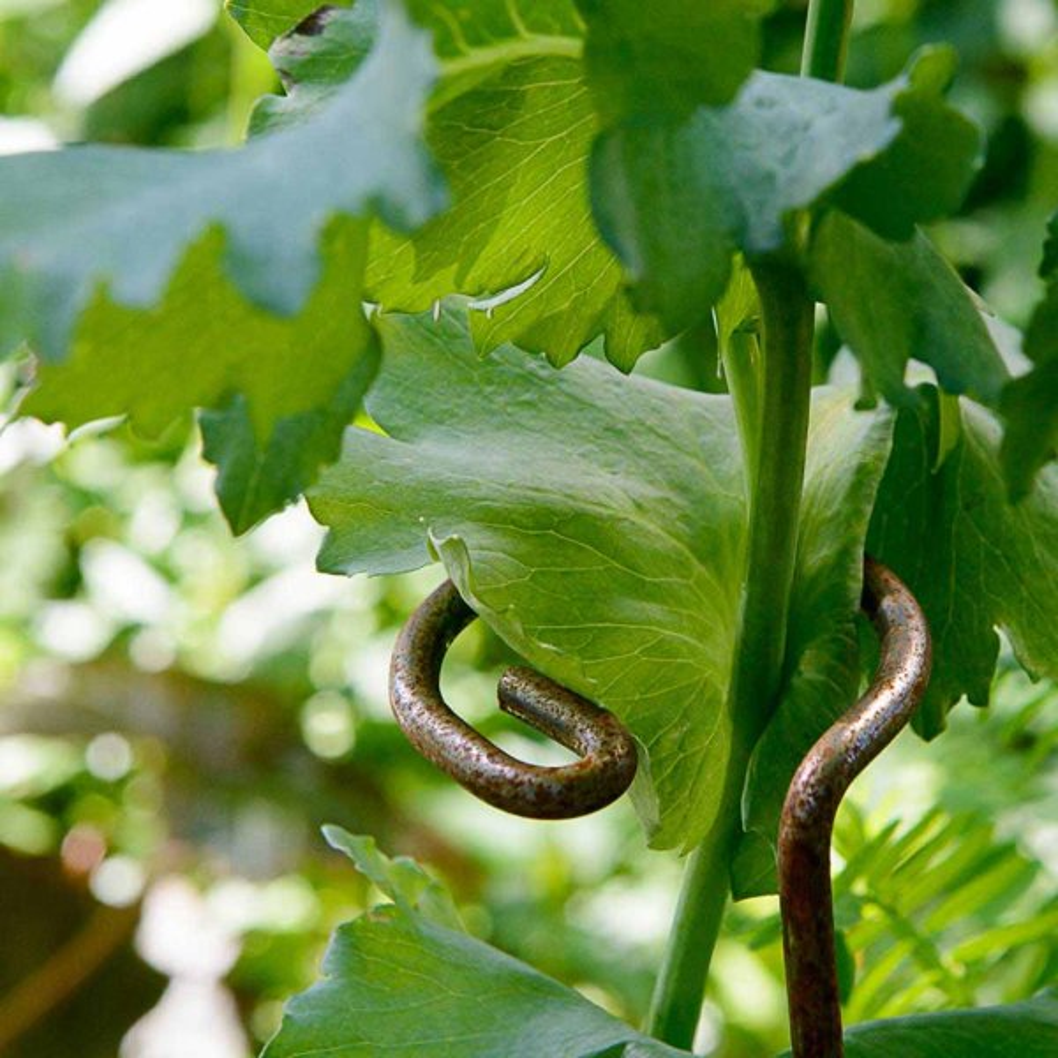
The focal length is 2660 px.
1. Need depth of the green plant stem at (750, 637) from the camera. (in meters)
Estimated at 0.521 meters.
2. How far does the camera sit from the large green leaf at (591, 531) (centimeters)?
The depth is 52.5 centimeters.
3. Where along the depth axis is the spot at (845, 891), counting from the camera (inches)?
Close to 27.5 inches.
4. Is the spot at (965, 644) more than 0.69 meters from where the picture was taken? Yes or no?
No.
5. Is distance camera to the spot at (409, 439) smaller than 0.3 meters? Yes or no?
No.
